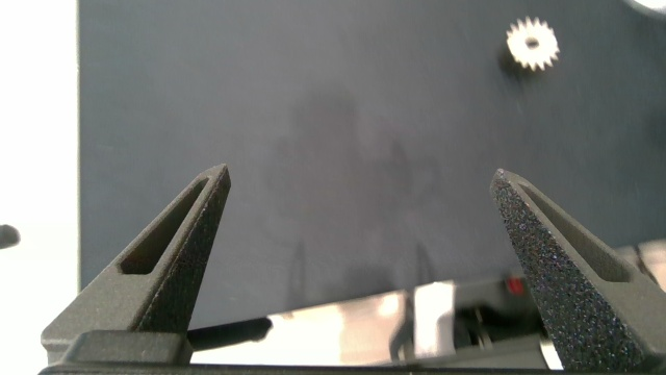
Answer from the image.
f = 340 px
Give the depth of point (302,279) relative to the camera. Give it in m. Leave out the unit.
0.302
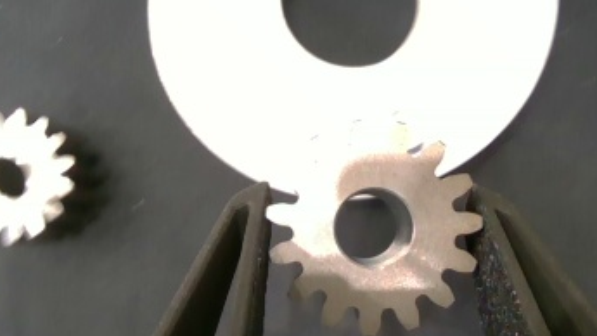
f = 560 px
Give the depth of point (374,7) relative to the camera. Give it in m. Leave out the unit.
0.202
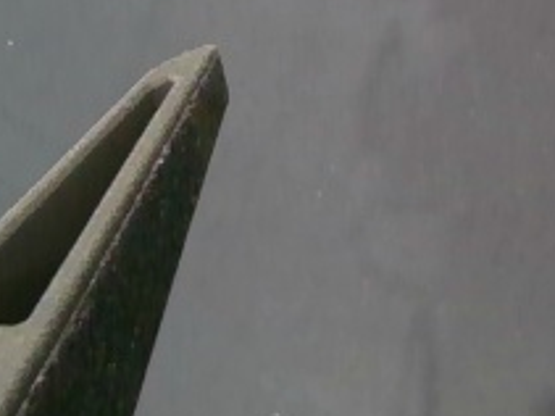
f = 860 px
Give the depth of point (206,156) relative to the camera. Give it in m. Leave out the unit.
0.119
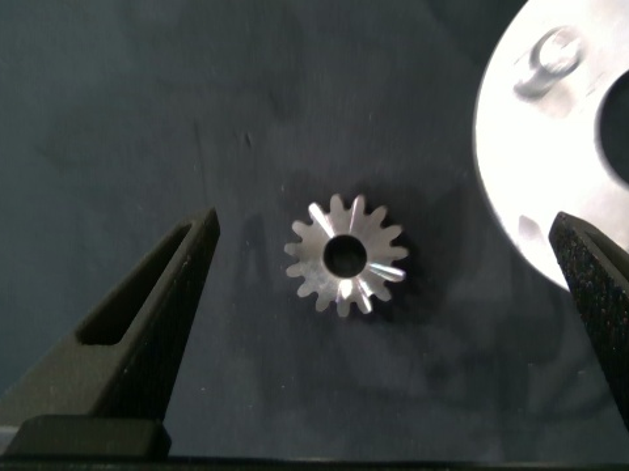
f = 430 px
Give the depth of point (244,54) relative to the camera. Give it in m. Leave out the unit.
0.169
